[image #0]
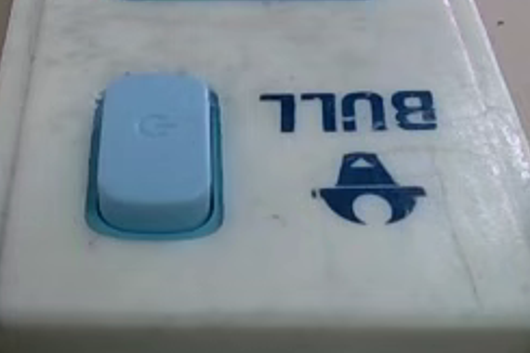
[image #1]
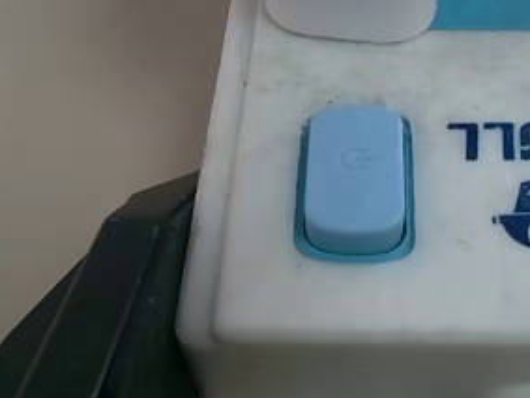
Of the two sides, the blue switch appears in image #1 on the right.
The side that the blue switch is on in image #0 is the left.
